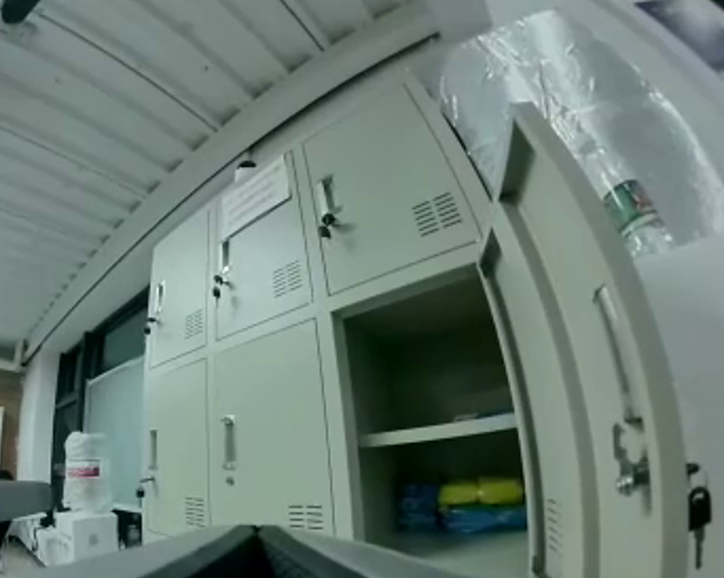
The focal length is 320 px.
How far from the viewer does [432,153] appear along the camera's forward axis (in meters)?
0.59

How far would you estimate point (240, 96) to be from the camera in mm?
1623

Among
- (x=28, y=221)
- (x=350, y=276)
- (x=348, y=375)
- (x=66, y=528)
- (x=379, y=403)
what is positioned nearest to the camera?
(x=348, y=375)

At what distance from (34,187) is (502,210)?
2622mm

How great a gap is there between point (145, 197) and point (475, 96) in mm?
2179

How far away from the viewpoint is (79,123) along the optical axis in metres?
1.32

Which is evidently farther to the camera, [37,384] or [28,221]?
[37,384]

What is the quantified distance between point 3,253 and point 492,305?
344.9cm

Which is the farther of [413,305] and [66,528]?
[66,528]

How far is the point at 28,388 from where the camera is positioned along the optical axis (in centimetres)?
258.8

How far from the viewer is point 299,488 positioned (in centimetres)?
44.7

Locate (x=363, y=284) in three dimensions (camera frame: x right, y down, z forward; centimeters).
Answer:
(0.2, -0.7, 54.9)

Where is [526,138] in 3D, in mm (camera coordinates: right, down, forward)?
(143, -129, 274)

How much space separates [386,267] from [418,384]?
39.6 cm

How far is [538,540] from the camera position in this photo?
307 millimetres

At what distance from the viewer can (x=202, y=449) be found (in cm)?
55.5

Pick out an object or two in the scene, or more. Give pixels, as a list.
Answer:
- key (697, 504)

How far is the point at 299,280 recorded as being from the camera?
0.61m
